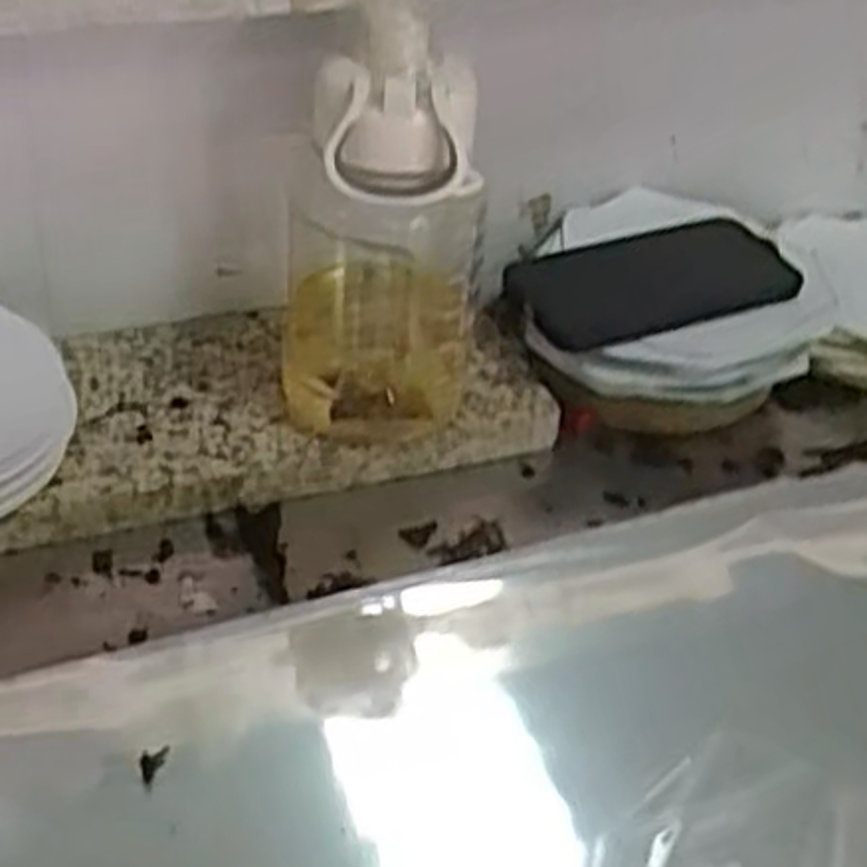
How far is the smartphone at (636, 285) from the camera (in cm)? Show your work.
Edge pixels: (517, 304), (777, 246)
True size parallel to the image plane ~ 13.9 cm
Size in pixels = sqrt((777 - 517)**2 + (304 - 246)**2) = 266 px
Focal length ~ 1300 px
Depth = focal length * true size / size in pixels = 1300 * 13.9 / 266 = 67.9 cm
